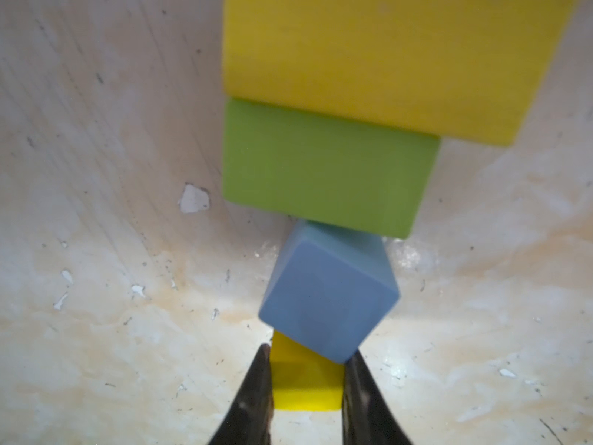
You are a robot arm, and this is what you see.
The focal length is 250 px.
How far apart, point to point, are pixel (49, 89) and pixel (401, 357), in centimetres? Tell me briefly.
Looks like 17.5 cm.
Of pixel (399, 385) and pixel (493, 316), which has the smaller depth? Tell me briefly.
The nearer one is pixel (493, 316).
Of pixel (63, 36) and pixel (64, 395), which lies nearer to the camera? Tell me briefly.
Pixel (63, 36) is closer.
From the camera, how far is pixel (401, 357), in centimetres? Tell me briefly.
Somewhere near 11.5 cm.
